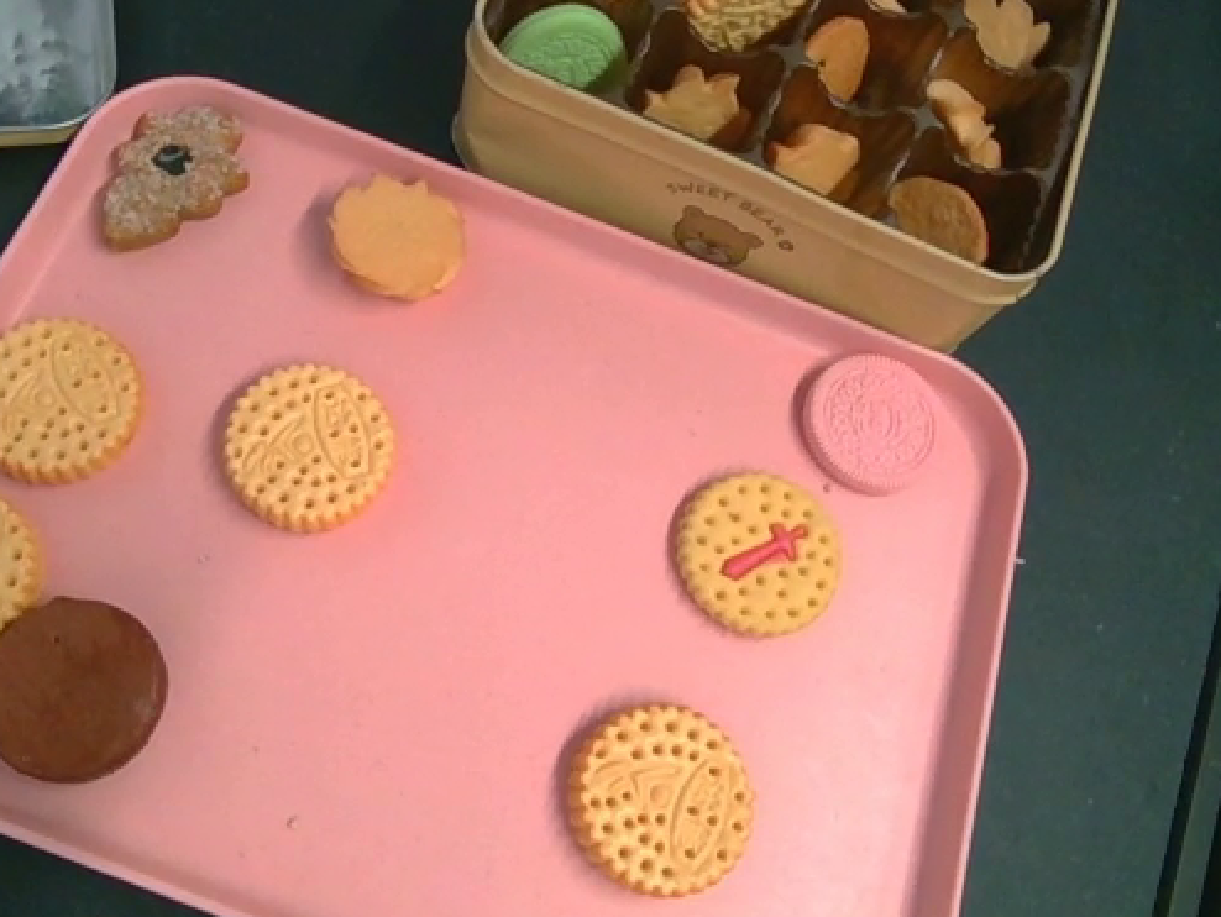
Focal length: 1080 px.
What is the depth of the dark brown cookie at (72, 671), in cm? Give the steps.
True span ≈ 4.3 cm
Edges: (72, 599), (72, 782)
Span in pixels = 782 − 599 = 183 px
Distance from the camera = focal length × true span / span in pixels = 1080 × 4.3 / 183 = 25.4 cm
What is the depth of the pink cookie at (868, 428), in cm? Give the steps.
True span ≈ 4.3 cm
Edges: (868, 357), (868, 493)
Span in pixels = 493 − 357 = 136 px
Distance from the camera = focal length × true span / span in pixels = 1080 × 4.3 / 136 = 34.1 cm
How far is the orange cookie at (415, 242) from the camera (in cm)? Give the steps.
True span ≈ 4.0 cm
Edges: (331, 225), (464, 252)
Span in pixels = √((464 − 331)² + (252 − 225)²) = 136 px
Distance from the camera = focal length × true span / span in pixels = 1080 × 4.0 / 136 = 31.8 cm
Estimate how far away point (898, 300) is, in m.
0.324
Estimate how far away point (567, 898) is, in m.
0.272
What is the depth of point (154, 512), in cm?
29.3
